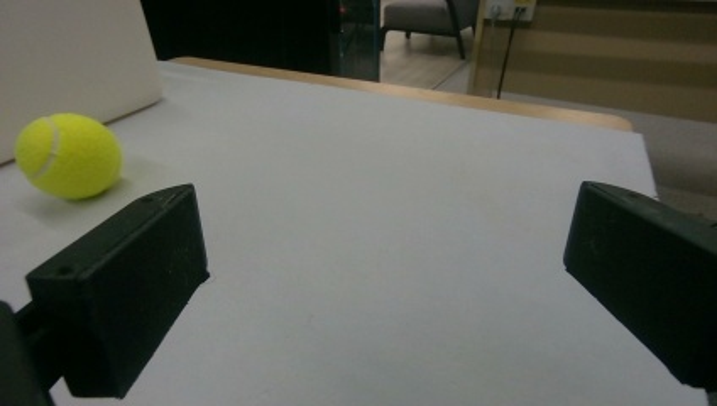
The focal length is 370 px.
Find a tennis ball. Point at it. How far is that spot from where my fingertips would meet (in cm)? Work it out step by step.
Where the fingertips would meet: at (387, 224), depth ≈ 11.2 cm
Tennis ball: at (68, 153), depth ≈ 26.3 cm
Ahead = object depth - fingertip depth = 26.3 - 11.2 = 15.1 cm
Right of the fingertips ≈ -21.8 cm
Down from the fingertips ≈ -4.2 cm
Distance = sqrt(ahead^2 + right^2 + down^2) = sqrt(15.1^2 + (-21.8)^2 + (-4.2)^2) = 26.8 cm
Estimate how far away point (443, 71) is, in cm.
278.5
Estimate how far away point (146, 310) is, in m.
0.07
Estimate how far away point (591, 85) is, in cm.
130.8
